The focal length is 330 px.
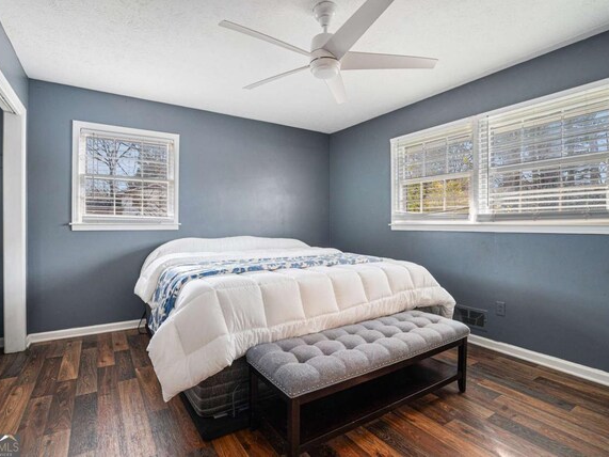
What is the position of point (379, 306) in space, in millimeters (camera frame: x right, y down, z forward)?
(552, 584, 2445)

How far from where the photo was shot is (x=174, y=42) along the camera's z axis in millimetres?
2468

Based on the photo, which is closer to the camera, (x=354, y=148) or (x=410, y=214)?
(x=410, y=214)

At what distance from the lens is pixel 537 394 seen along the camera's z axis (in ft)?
7.30

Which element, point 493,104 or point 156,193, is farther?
point 156,193

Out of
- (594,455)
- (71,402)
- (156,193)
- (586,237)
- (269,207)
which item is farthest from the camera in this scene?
(269,207)

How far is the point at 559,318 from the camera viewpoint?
264 centimetres

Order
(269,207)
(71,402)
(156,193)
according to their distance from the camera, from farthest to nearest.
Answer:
(269,207) → (156,193) → (71,402)

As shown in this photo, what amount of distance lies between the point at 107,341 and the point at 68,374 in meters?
0.74

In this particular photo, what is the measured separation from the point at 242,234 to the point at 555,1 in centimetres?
354

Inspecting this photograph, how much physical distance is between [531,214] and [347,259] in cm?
159

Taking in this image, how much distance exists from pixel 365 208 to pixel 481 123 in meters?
1.70

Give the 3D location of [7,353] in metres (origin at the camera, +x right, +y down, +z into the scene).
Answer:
(-2.56, 1.08, 2.71)

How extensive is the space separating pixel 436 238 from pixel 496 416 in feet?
6.21

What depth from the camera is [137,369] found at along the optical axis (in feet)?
8.13

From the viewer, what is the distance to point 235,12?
7.05 ft

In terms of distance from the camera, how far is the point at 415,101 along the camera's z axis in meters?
3.76

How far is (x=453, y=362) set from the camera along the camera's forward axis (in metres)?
2.65

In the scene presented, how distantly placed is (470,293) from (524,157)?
51.9 inches

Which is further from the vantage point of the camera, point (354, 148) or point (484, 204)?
point (354, 148)

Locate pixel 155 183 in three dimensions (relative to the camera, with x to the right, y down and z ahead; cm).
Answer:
(-171, -52, 365)

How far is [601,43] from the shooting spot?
246 centimetres

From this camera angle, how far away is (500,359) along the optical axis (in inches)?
111
